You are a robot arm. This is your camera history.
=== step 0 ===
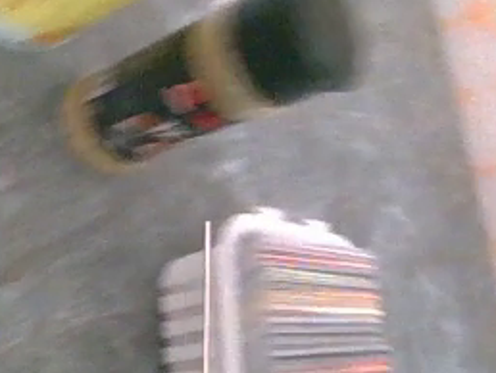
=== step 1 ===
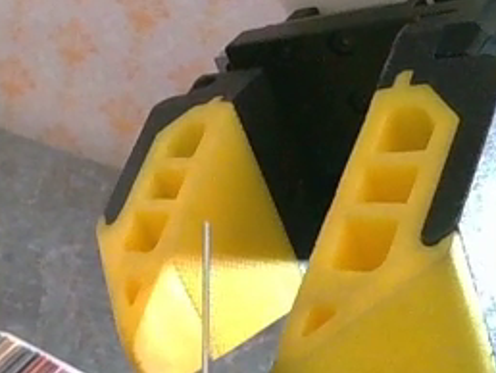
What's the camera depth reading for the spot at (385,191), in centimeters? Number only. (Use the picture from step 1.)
13.6

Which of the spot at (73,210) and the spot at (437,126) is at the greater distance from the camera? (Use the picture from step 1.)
spot at (73,210)

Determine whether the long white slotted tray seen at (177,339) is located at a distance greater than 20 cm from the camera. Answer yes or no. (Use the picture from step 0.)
Yes.

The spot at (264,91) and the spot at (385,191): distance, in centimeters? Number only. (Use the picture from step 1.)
5.7

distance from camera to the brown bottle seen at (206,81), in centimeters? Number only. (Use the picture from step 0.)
23.4

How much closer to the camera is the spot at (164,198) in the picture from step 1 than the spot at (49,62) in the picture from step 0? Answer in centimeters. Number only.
10.8

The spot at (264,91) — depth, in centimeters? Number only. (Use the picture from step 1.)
18.3

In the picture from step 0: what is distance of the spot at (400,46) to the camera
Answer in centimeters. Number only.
57.3

